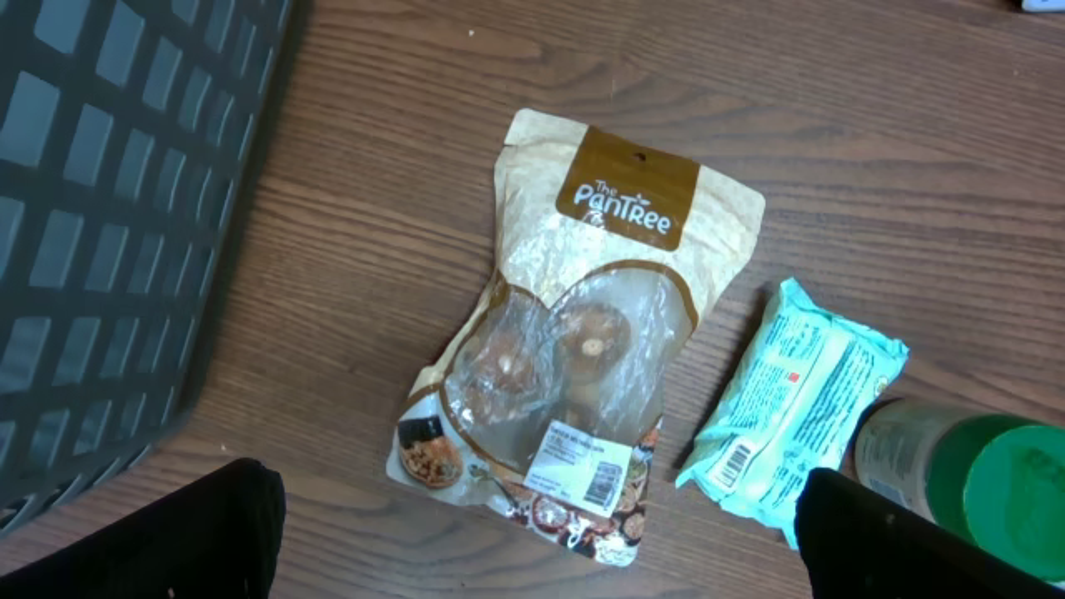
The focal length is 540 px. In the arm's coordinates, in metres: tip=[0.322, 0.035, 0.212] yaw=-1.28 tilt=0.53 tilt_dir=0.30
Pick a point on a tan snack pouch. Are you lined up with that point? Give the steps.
Tan snack pouch: at (626, 225)
Where the gripper would land: (533, 393)
Error right in the picture ~ 0.048 m
Error up in the picture ~ 0.089 m
Picture right, in the arm's axes = (cos(yaw), sin(yaw)) = (cos(-1.28), sin(-1.28)) = (0.287, -0.958)
Picture up, in the arm's axes = (-sin(yaw), cos(yaw)) = (0.958, 0.287)
Move = error right * picture right + error up * picture up = 0.048 * (0.287, -0.958) + 0.089 * (0.958, 0.287) = (0.099, -0.020) m
New position = tip + move = (0.322, 0.035) + (0.099, -0.020) = (0.421, 0.015) m
Length of the move = sqrt(0.099**2 + (-0.020)**2) = 0.101 m
Lined up (within 0.02 m)? 0.101 >= 0.02, so no
